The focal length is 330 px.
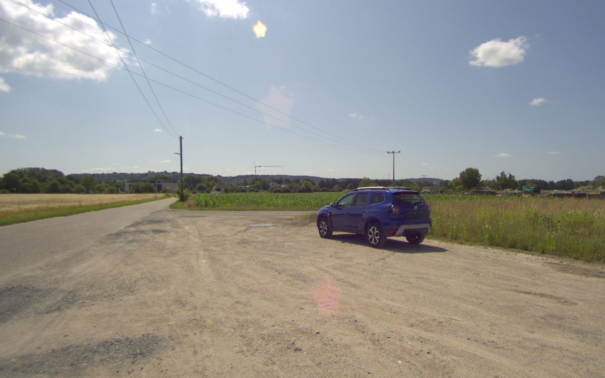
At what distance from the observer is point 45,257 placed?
7548mm

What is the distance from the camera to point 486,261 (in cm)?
711

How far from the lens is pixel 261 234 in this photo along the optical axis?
1178 cm

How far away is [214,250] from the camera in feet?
27.8

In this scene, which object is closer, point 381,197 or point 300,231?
point 381,197

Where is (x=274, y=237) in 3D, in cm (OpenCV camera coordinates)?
(-93, 157, 1118)

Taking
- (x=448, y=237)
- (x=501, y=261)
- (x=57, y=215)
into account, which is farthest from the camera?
(x=57, y=215)

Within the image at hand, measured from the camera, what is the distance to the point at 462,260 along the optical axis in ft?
23.5

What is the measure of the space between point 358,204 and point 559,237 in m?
5.35

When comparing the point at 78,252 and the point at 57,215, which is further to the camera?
the point at 57,215

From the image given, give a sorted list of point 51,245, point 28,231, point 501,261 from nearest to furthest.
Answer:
point 501,261 → point 51,245 → point 28,231

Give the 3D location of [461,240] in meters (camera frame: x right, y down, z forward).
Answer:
(4.85, 1.52, 10.00)

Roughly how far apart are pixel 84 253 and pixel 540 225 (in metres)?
12.2

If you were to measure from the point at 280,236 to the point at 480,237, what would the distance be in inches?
252

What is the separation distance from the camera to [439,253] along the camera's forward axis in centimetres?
793

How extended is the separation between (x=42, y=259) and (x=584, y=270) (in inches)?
444

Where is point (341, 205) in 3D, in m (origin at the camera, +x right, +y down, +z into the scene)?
(1.28, 0.51, 10.79)

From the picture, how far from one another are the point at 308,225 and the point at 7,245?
952 cm

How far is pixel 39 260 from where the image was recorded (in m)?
7.25

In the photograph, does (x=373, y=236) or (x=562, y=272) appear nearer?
(x=562, y=272)

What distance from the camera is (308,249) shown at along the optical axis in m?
8.39

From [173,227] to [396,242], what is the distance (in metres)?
8.97

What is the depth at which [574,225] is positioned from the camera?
362 inches
